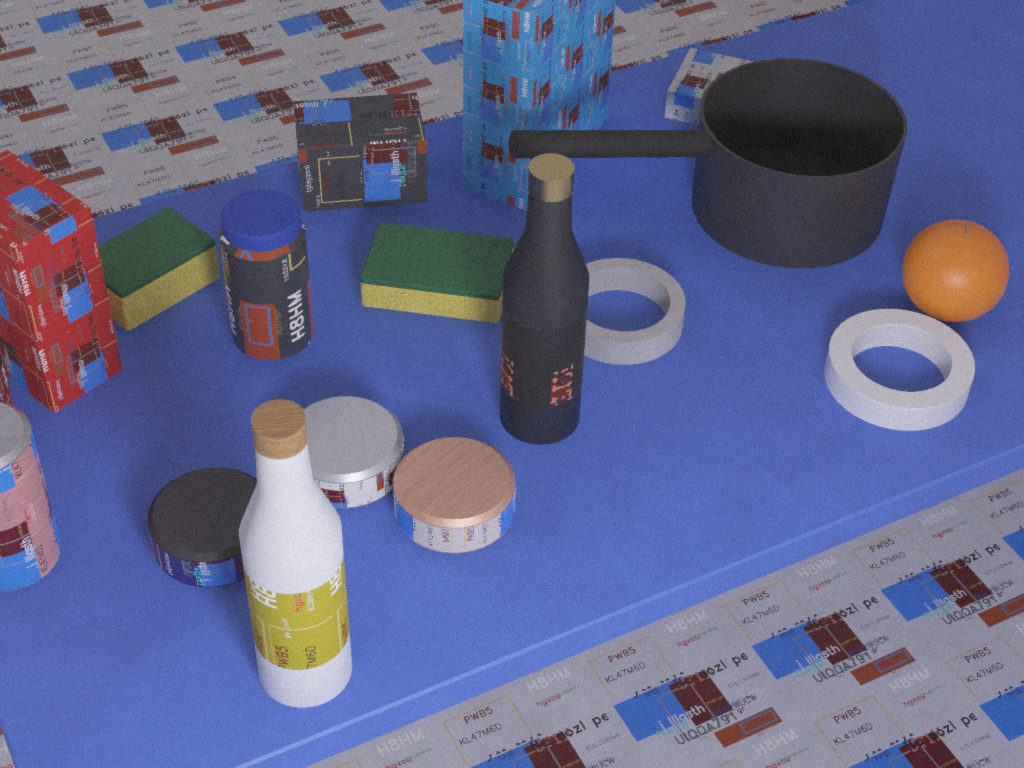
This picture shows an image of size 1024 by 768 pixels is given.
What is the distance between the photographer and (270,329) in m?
1.248

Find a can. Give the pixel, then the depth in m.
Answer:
[201,526], 1.111 m

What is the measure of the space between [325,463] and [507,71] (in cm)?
37.5

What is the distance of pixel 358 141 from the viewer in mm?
1372

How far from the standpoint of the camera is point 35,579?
3.645 feet

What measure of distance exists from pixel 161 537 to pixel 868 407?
52.3 cm

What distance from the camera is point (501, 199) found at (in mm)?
1422

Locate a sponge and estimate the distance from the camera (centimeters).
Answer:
(436,272), 130.9 centimeters

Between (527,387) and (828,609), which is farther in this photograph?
(828,609)

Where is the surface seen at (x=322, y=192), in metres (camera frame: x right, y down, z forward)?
(-0.160, -0.162, 1.397)

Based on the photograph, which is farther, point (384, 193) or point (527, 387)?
point (384, 193)

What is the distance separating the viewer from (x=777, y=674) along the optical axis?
181.7 centimetres

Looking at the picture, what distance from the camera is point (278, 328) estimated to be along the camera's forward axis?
124.9 cm

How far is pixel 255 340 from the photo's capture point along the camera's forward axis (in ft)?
4.124

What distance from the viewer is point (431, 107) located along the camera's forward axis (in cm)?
257.0

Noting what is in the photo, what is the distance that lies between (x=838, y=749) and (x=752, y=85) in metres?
0.732

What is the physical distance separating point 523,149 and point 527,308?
7.96 inches

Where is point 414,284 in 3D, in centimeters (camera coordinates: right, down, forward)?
(-7.6, -7.8, 129.9)

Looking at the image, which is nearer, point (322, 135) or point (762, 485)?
point (762, 485)
